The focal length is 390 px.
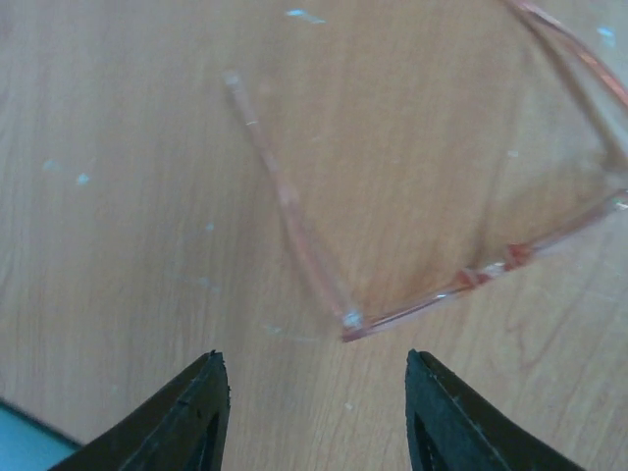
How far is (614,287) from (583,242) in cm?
2.4

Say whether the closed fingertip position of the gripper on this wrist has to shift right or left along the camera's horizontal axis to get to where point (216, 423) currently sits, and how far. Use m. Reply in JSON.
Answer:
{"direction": "left", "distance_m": 0.024}

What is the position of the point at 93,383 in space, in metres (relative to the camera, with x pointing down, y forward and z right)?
(0.114, 0.296, -0.169)

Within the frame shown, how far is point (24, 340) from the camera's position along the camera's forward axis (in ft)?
1.037

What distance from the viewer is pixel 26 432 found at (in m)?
0.340

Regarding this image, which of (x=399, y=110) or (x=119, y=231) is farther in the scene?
(x=119, y=231)

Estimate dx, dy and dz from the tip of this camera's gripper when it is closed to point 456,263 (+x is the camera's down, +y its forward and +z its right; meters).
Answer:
(-0.022, 0.094, 0.071)

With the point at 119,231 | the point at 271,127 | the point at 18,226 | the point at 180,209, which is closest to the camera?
the point at 271,127

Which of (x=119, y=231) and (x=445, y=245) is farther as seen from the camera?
(x=119, y=231)

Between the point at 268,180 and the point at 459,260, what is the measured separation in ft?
0.360

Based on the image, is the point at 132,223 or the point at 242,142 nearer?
the point at 242,142

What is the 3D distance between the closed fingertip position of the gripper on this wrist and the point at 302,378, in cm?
14.5

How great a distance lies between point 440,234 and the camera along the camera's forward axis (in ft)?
0.622

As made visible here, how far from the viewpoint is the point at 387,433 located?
21.9 centimetres

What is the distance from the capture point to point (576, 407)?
18.3 centimetres

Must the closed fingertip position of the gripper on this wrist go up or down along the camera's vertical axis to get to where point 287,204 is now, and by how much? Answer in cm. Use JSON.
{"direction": "up", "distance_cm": 5.3}

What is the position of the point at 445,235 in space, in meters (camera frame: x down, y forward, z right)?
(0.000, 0.189, 0.067)

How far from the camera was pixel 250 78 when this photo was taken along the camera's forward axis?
0.209 m

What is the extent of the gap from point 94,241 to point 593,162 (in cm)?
29.5

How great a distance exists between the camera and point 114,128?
24.6cm

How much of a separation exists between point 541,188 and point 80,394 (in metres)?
0.349

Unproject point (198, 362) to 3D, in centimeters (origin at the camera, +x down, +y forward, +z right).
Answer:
(2.8, 8.5, -2.5)

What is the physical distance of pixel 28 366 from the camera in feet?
1.048

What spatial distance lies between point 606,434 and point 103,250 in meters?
0.310

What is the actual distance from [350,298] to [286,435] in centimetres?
10.4

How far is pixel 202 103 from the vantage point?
0.221 metres

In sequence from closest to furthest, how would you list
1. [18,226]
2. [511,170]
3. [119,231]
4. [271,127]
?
[511,170] → [271,127] → [119,231] → [18,226]
